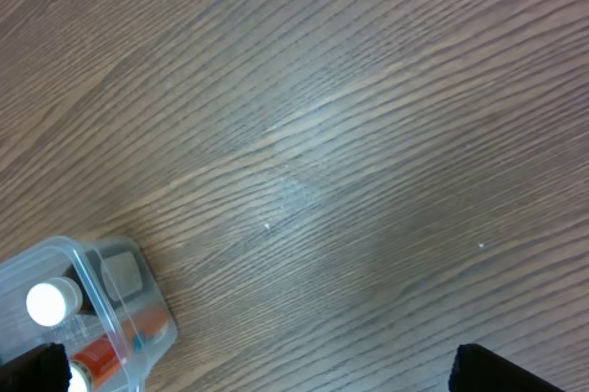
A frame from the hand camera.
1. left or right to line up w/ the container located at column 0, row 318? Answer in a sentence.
To grasp the container located at column 0, row 318, the jaws have to slide left.
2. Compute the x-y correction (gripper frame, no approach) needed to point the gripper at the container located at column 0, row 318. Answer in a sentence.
To line the gripper up with the container located at column 0, row 318 in its own frame, it should move 26.9cm left and 19.8cm down.
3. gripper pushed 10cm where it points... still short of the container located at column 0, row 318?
yes
